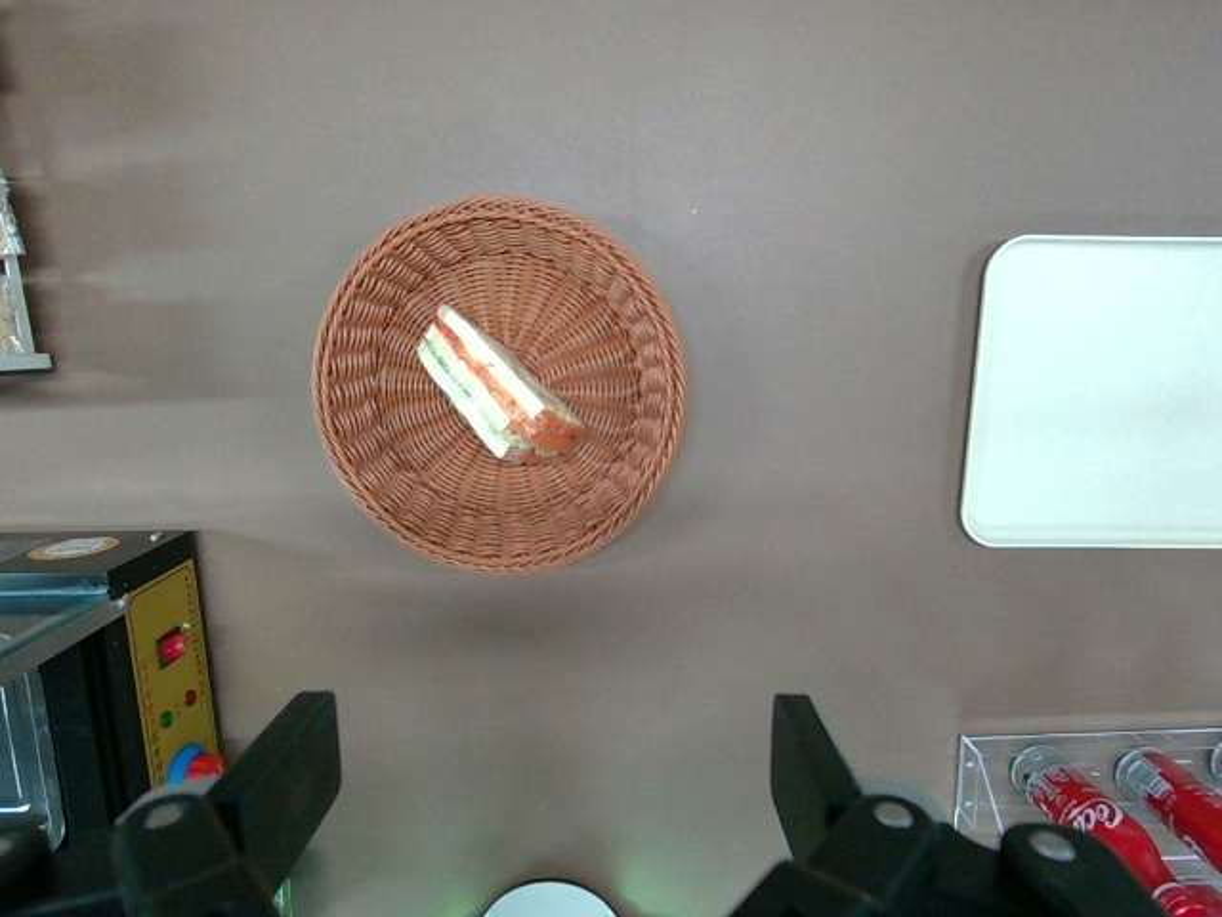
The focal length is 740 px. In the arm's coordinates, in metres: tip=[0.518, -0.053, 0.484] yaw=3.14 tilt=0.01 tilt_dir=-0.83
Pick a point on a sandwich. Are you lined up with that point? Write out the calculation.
Sandwich: at (497, 388)
Spot straight below the gripper: (602, 442)
Gap right in the picture ≈ -0.072 m
Gap up in the picture ≈ 0.051 m
Picture right, in the arm's axes = (cos(yaw), sin(yaw)) = (cos(3.14), sin(3.14)) = (-1.000, 0.002)
Picture up, in the arm's axes = (-sin(yaw), cos(yaw)) = (-0.002, -1.000)
Move = gap right × picture right + gap up × picture up = -0.072 × (-1.000, 0.002) + 0.051 × (-0.002, -1.000) = (0.072, -0.051) m
New position = tip + move = (0.518, -0.053) + (0.072, -0.051) = (0.590, -0.104) m
Length of the move = √(0.072² + (-0.051)²) = 0.088 m
Lined up (within 0.02 m)? 0.088 ≥ 0.02, so no
